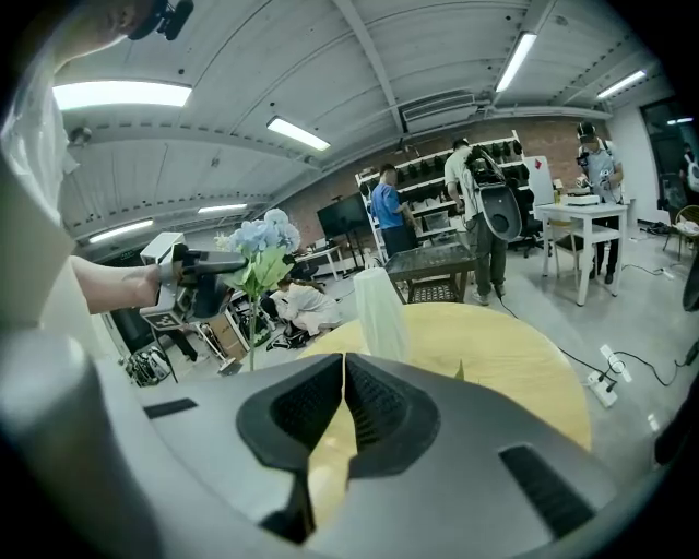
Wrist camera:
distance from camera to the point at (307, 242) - 4.549 m
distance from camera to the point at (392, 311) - 0.217 m
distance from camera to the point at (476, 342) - 0.279 m
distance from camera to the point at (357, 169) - 3.311 m
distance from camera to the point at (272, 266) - 0.257 m
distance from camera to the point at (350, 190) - 3.542 m
